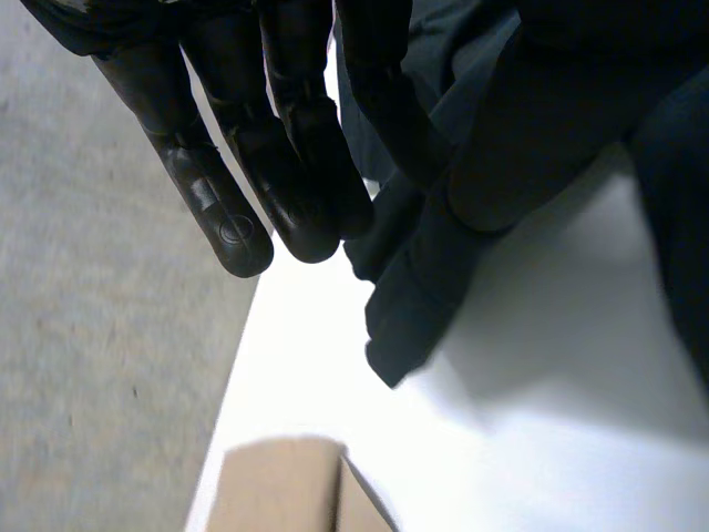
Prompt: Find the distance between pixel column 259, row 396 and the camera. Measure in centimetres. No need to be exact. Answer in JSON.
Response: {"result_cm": 42}

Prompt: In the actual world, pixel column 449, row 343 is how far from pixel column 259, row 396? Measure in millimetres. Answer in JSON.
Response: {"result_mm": 267}

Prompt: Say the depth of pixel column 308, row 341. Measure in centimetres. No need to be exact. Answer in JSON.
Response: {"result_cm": 35}

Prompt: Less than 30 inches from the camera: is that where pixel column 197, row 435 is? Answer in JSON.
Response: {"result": true}

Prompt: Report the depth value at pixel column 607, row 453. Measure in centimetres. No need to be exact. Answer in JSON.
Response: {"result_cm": 13}

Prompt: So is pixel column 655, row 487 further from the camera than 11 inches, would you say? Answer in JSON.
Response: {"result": false}

